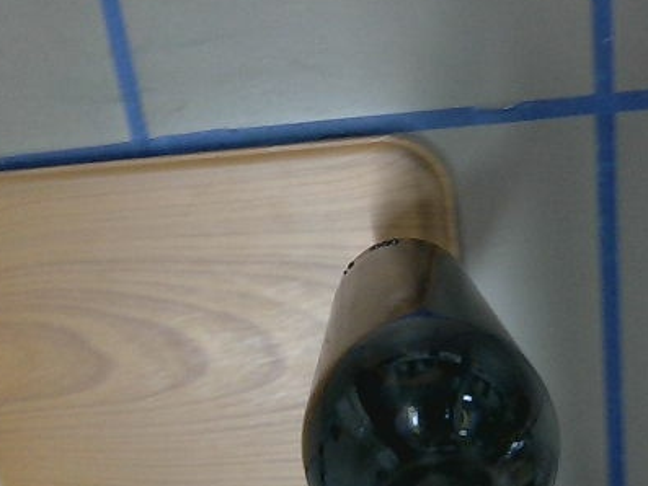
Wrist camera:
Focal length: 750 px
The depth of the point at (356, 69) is 39.0 centimetres.
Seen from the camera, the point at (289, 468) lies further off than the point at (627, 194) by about 7.0 centimetres.
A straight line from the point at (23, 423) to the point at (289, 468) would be 16.4 centimetres long.
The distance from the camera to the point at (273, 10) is 39.0 centimetres.
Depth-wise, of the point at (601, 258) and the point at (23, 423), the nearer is the point at (601, 258).
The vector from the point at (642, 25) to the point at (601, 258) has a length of 11.9 centimetres.
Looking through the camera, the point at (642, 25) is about 36.1 centimetres away.
